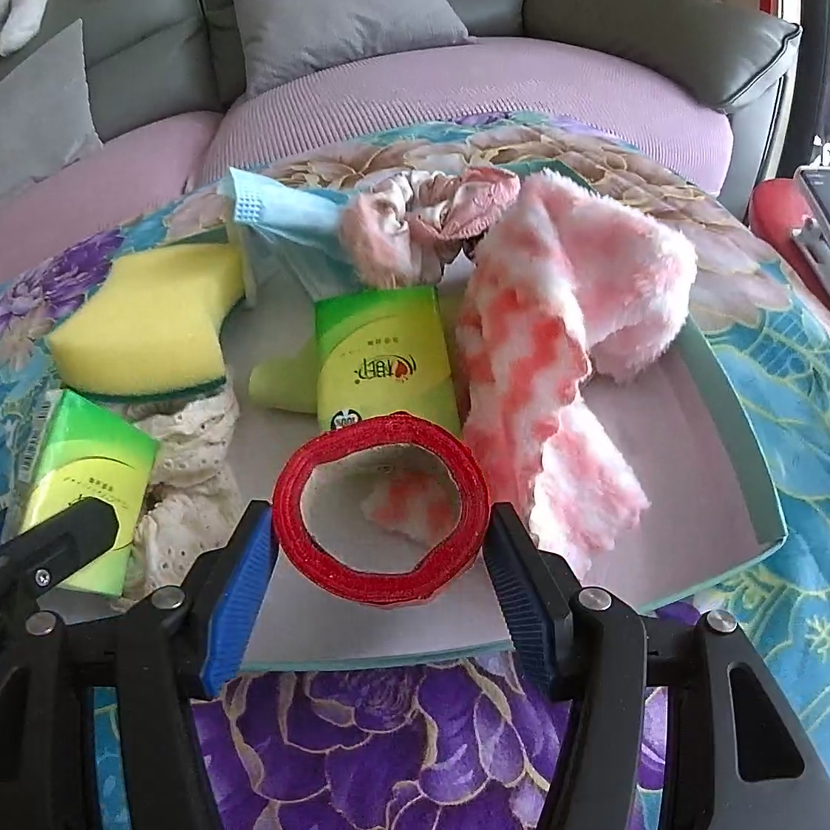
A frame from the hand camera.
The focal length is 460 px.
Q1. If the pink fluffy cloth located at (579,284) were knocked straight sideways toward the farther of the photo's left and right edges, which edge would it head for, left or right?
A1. left

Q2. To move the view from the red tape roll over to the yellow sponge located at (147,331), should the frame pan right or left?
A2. left

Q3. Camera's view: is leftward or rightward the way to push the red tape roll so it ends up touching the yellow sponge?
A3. leftward

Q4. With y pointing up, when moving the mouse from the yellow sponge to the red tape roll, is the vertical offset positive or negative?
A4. negative

